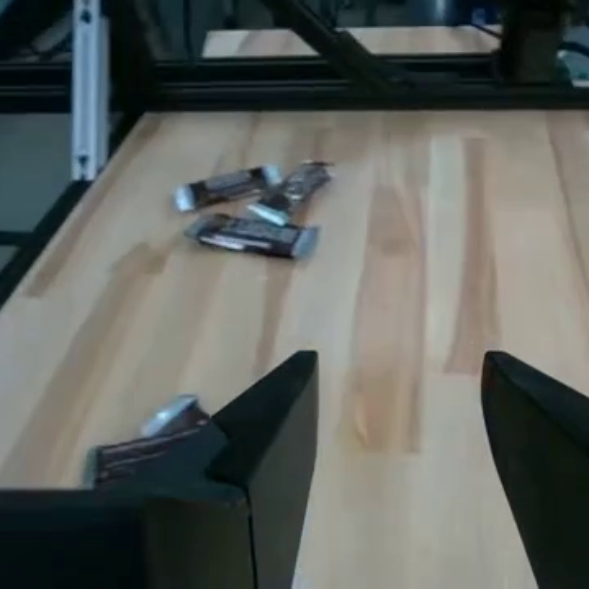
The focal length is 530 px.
From the tips of the fingers, how far forward along the approach axis is the dark brown candy bar near (x=252, y=236)? I need it in centimeters. Just the number. 25.9
can u tell if the dark brown candy bar near (x=252, y=236) is left or right of gripper left
